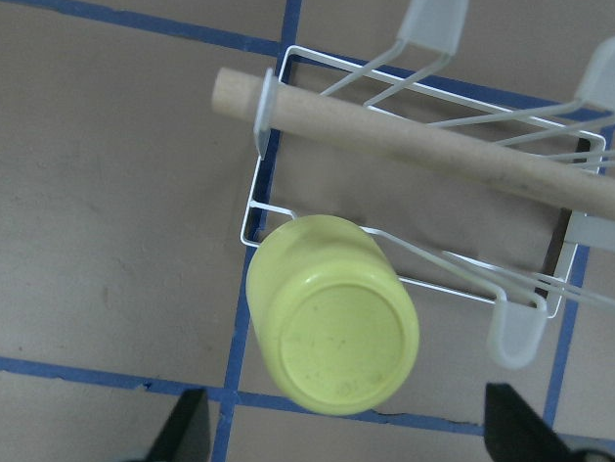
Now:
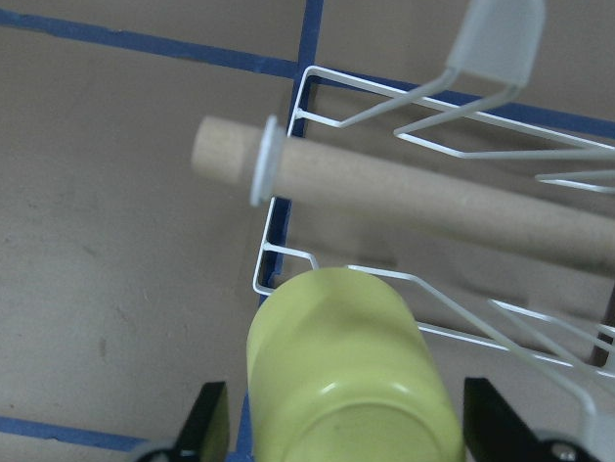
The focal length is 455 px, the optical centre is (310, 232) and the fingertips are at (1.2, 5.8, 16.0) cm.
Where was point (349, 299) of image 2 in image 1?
[326, 230]
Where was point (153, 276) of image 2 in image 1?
[150, 231]
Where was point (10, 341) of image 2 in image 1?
[18, 289]
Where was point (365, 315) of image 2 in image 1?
[337, 237]
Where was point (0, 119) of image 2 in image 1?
[11, 87]
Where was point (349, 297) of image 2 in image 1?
[326, 229]
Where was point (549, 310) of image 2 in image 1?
[496, 262]
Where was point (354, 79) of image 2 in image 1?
[330, 58]
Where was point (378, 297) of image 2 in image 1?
[348, 228]
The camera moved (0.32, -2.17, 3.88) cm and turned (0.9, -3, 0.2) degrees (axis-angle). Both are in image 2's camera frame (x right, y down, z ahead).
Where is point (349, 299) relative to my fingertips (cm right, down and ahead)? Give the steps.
In image 1: (326, 230)
Lens distortion: small
With the camera's turn undone = (326, 230) rotated by (-0.9, 3, -0.2) degrees = (350, 237)
Parallax in y = 237 - 299 = -62 px
Pixels from centre = 237 - 232 = 5 px
Depth = (focal length × move down - pixels from centre × move ahead) / parallax = (455 × (-2.17) - 5 × 3.88) / (-62) = (-987.35 - 19.4) / (-62) = -1006.75 / (-62) = 16.2 cm
Right of the camera = (x - centre x) × depth / focal length = (349 - 310) × 16.2 / 455 = 1.4 cm
Down from the camera = (y - centre y) × depth / focal length = (299 - 232) × 16.2 / 455 = 2.4 cm
Offset = (right, down, depth) - fingertips = (1.4, 2.4, 16.2) - (1.2, 5.8, 16.0) = (0.2, -3.4, 0.2) cm
Between the fingers? no
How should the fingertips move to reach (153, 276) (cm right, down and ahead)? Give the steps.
In image 1: (150, 231)
Lens distortion: small
With the camera's turn undone = (150, 231) rotated by (-0.9, 3, -0.2) degrees = (176, 239)
Parallax in y = 239 - 276 = -37 px
Pixels from centre = 239 - 232 = 7 px
Depth = (focal length × move down - pixels from centre × move ahead) / parallax = (455 × (-2.17) - 7 × 3.88) / (-37) = (-987.35 - 27.16) / (-37) = -1014.51 / (-37) = 27.4 cm
Right of the camera = (x - centre x) × depth / focal length = (153 - 310) × 27.4 / 455 = -9.5 cm
Down from the camera = (y - centre y) × depth / focal length = (276 - 232) × 27.4 / 455 = 2.6 cm
Offset = (right, down, depth) - fingertips = (-9.5, 2.6, 27.4) - (1.2, 5.8, 16.0) = (-10.7, -3.2, 11.4) cm
Between the fingers? no
